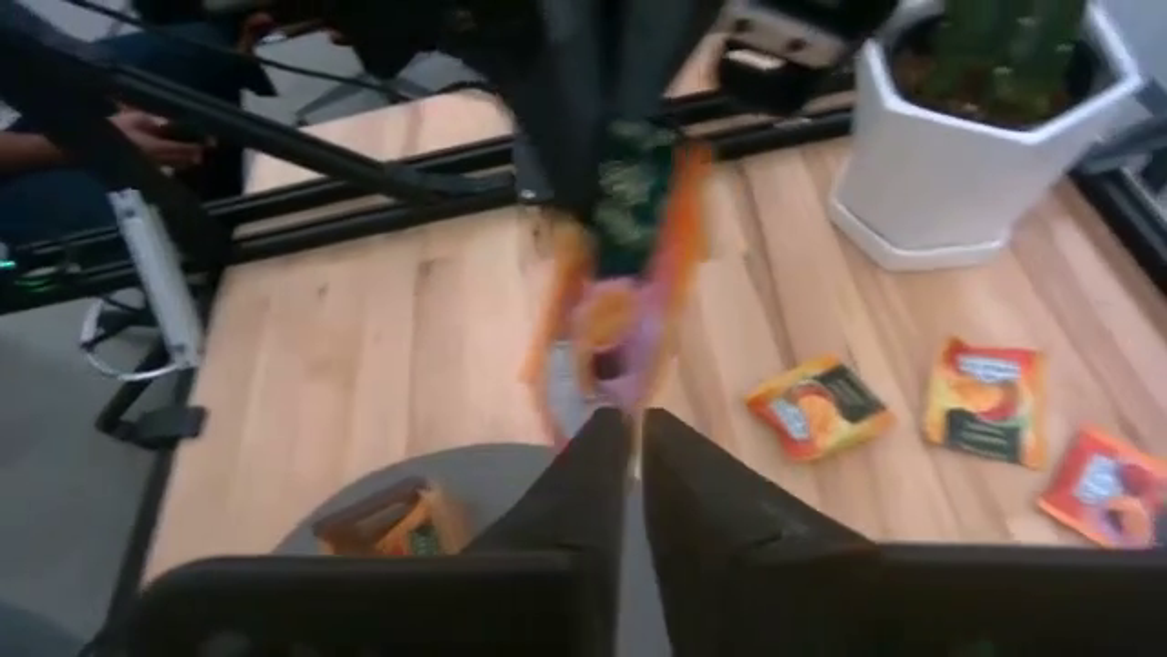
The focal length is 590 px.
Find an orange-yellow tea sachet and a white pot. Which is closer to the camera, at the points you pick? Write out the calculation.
Orange-yellow tea sachet: at (815, 404), depth ~ 38.6 cm
White pot: at (945, 176), depth ~ 34.8 cm
Depths: 34.8 < 38.6
Closer to the camera: white pot
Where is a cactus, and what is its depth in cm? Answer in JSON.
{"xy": [1007, 39], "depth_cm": 30.5}
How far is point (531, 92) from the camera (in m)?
0.142
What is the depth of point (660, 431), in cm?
9.4
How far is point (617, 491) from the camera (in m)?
0.074
